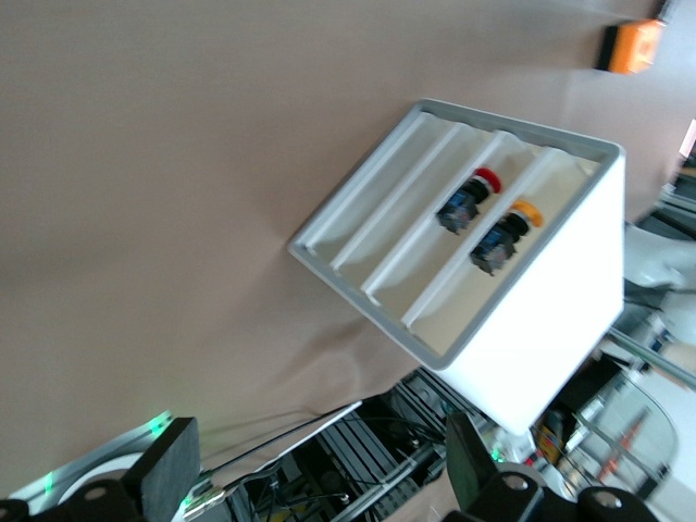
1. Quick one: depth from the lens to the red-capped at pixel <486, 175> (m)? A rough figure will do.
0.47 metres
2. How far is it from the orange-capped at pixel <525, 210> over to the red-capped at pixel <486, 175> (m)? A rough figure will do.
0.07 metres
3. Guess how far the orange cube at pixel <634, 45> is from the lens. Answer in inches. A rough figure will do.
29 inches
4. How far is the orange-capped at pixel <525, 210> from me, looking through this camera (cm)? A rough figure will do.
43 centimetres
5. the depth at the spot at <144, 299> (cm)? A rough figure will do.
49 centimetres
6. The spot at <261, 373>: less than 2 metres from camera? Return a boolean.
true
